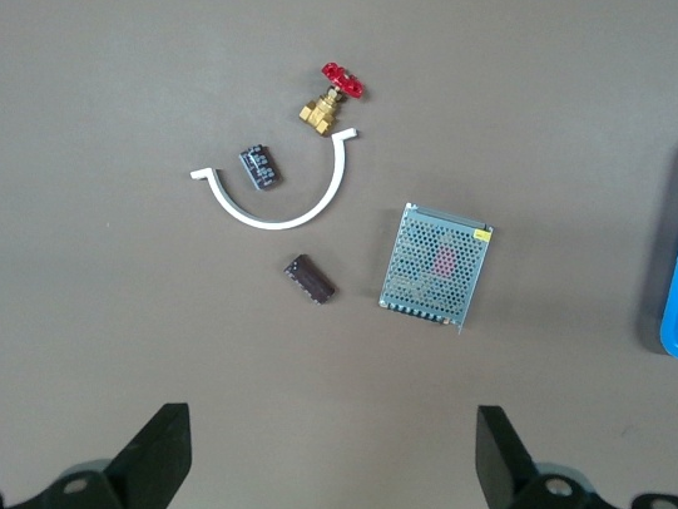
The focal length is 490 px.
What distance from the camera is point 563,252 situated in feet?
1.861

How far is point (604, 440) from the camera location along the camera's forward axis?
0.604 metres

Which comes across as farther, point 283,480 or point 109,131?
point 283,480

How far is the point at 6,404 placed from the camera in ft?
2.236

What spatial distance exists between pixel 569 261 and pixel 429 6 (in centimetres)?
33.7

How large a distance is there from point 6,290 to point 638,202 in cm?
79.6

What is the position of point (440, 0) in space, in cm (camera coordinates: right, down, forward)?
(11.3, -28.3, 53.0)

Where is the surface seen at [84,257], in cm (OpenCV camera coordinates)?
(-32.3, 0.4, 63.1)

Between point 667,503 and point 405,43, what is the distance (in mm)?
534

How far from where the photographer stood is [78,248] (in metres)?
0.630

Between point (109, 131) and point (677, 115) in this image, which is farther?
point (109, 131)

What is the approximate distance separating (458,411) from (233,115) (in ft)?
1.511

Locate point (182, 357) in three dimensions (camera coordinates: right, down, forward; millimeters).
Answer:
(-203, 134, 643)

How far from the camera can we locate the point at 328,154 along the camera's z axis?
0.576 metres

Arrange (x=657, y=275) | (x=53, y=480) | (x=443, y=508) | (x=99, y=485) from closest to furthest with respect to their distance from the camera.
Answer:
(x=99, y=485) < (x=657, y=275) < (x=443, y=508) < (x=53, y=480)

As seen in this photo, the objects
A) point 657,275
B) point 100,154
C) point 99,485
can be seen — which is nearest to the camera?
point 99,485

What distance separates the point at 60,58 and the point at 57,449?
1.689 feet

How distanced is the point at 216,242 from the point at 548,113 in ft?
1.388

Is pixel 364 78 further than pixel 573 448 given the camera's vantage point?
No

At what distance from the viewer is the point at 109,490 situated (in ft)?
0.351

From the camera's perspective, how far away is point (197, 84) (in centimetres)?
57.6

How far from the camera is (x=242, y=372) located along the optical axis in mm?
639

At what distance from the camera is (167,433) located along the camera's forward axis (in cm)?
13.7
